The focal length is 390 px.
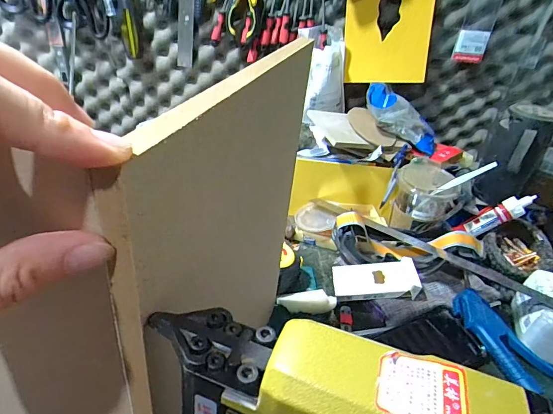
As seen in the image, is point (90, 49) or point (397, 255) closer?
point (397, 255)

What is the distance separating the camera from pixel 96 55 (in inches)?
27.31

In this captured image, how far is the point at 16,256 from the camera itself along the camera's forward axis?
121 mm

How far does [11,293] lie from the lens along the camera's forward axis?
11.9 centimetres

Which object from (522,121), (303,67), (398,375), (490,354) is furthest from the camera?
(522,121)

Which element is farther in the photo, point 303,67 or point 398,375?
point 303,67

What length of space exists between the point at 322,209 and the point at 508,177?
0.925ft

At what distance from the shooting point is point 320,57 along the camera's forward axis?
630 millimetres

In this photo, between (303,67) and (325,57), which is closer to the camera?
(303,67)

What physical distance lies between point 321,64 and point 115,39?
0.367 meters

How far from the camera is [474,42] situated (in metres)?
0.644

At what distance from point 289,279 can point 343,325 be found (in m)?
0.091

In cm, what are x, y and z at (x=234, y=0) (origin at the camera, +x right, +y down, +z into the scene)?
(-6.7, -33.5, 63.1)

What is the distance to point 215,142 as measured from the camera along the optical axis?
0.412 m

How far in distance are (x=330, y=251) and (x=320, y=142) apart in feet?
0.627

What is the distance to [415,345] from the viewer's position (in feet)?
1.692

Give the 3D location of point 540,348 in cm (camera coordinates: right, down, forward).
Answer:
(33.2, 17.8, 49.0)

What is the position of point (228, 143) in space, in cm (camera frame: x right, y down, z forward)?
(-5.1, -6.7, 41.0)

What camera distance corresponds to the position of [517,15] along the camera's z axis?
637mm

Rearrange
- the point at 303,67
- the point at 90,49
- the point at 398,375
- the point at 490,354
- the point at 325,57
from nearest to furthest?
the point at 398,375
the point at 303,67
the point at 490,354
the point at 325,57
the point at 90,49

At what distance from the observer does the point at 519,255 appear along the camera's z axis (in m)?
0.622

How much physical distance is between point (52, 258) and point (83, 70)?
2.294 feet

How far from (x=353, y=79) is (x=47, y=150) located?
2.131 ft
